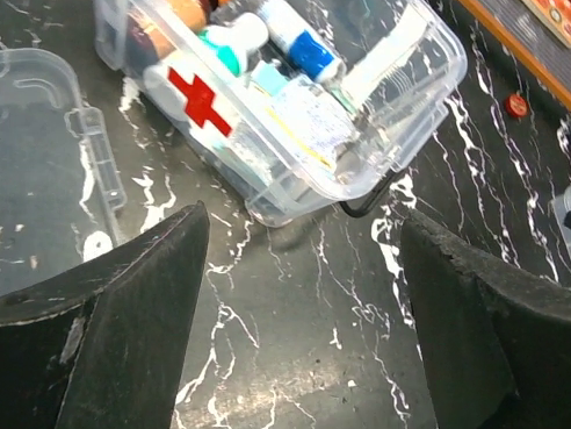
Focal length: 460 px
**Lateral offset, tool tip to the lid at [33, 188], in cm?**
The off-center distance of the lid at [33, 188] from the gripper centerline is 18 cm left.

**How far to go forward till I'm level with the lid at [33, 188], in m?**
Moving straight along its axis, the tool tip reaches the level of the lid at [33, 188] after 0.09 m.

